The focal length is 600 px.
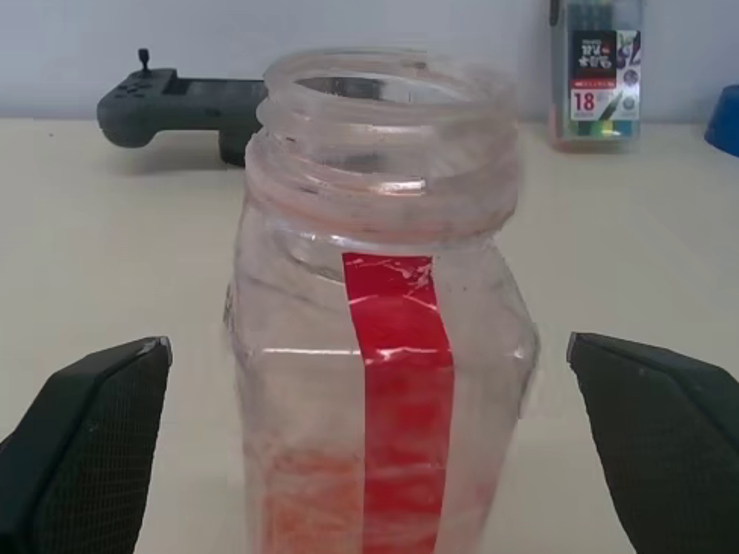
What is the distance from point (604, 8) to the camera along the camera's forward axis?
1.795 feet

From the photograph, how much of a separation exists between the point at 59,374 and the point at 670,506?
0.080 meters

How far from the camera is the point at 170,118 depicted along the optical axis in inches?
16.74

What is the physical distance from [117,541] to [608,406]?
0.237 feet

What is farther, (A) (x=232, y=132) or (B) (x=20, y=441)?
(A) (x=232, y=132)

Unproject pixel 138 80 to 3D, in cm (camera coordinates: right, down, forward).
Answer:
(-17.5, -14.9, 44.6)

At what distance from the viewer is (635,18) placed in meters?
0.552

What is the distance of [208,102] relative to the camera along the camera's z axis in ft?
1.424

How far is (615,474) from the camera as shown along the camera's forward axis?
0.090 metres

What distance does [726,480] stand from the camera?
0.220 ft

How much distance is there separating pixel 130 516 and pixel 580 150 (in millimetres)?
553

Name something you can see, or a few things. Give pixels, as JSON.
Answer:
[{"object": "bottle", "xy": [379, 373]}]

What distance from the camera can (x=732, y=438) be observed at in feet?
0.223

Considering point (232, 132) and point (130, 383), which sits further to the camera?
point (232, 132)

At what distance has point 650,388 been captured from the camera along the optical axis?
0.081m

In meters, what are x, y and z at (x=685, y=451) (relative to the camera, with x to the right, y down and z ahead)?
(0.038, 0.021, 0.074)
